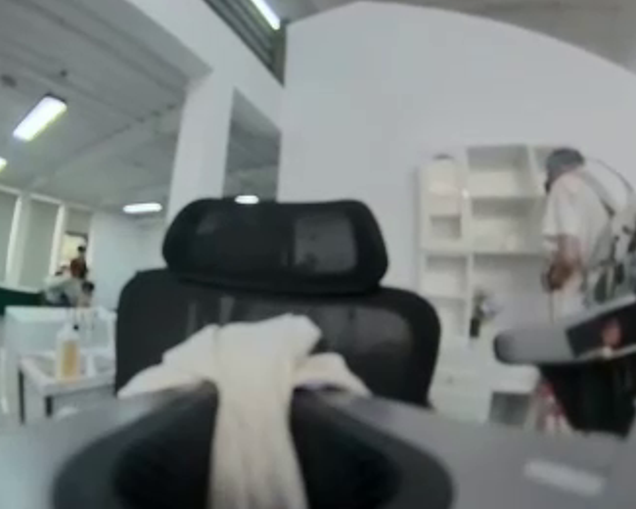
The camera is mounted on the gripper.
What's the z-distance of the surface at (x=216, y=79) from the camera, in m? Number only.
1.686
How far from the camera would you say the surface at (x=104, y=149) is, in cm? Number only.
286.0
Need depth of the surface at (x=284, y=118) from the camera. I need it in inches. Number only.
101.5
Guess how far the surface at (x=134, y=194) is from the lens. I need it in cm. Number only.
423.7
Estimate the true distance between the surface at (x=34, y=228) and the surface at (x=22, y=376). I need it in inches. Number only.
180.1
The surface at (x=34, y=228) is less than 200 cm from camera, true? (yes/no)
No.
